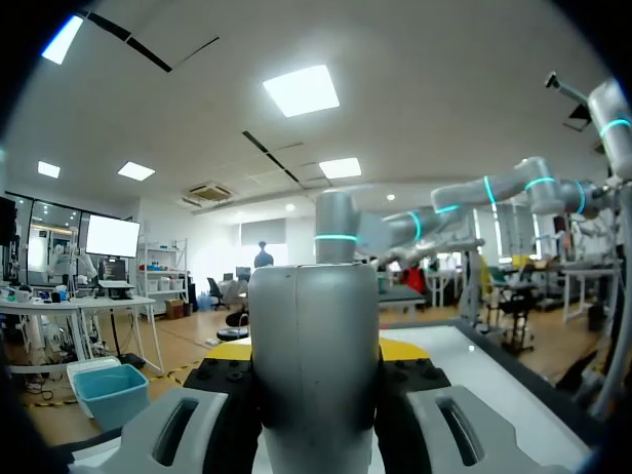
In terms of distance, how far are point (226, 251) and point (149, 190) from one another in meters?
2.77

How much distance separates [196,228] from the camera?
4883mm

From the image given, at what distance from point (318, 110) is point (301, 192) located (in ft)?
7.85

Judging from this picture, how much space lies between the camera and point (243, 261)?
17.651 ft

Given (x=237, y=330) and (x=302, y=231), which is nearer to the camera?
(x=237, y=330)

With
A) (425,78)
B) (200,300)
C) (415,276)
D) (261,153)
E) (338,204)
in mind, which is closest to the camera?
(338,204)

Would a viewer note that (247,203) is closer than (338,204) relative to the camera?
No

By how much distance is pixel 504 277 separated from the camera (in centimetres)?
168.7

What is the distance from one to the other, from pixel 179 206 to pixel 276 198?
97.58 inches

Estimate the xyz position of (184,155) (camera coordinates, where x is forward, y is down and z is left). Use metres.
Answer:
(2.568, -1.196, 1.902)

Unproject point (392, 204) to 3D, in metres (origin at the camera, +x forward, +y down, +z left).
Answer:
(4.923, -0.781, -1.812)

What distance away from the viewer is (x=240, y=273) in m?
5.24

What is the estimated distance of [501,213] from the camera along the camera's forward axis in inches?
145.02

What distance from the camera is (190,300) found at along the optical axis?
428.3 centimetres

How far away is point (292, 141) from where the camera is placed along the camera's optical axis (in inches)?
104.46

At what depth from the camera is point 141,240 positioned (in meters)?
3.52

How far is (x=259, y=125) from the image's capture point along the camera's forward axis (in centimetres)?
226.3

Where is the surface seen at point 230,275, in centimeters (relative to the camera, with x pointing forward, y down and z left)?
(534.6, 99.4, 225.4)

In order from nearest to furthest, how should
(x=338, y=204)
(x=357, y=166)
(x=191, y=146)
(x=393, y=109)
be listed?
(x=338, y=204), (x=393, y=109), (x=191, y=146), (x=357, y=166)

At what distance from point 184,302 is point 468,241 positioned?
16.279 feet

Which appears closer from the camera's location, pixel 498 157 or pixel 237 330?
pixel 237 330

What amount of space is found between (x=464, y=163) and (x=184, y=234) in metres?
6.04

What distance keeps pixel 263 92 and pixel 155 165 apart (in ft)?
7.25
